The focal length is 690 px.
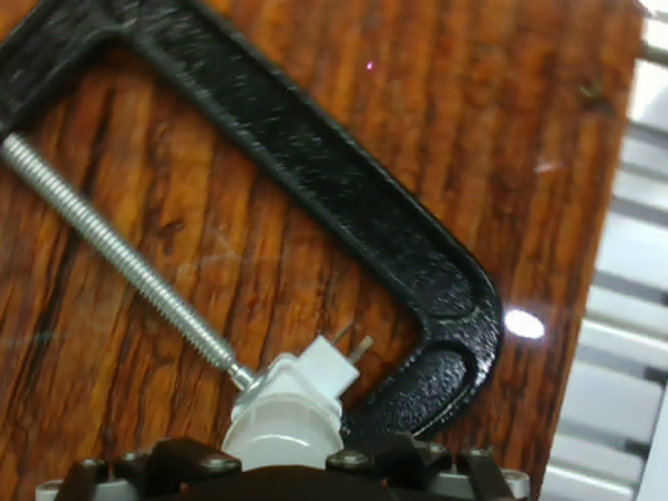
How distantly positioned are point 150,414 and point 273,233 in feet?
0.38

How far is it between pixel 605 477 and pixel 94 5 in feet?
1.17

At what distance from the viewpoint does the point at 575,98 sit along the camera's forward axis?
36.6cm

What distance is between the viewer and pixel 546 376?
0.37 meters

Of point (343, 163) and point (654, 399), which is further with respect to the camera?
point (654, 399)

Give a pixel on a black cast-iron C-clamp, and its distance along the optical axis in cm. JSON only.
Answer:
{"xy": [308, 181], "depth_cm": 34.9}

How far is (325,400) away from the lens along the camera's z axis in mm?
335

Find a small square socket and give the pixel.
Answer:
(305,383)

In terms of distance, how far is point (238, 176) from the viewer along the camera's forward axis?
1.177ft

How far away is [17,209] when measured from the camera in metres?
0.35

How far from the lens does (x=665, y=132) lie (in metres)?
0.37

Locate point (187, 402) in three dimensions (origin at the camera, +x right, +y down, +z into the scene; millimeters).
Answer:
(-77, 80, 361)

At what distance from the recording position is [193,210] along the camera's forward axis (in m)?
0.36

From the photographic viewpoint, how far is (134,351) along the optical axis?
35.9 cm

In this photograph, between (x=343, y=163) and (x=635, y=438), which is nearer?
(x=343, y=163)

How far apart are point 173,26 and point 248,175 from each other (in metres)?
0.08

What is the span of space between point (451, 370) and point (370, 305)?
5.2cm

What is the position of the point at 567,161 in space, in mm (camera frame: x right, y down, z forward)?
(121, -46, 367)
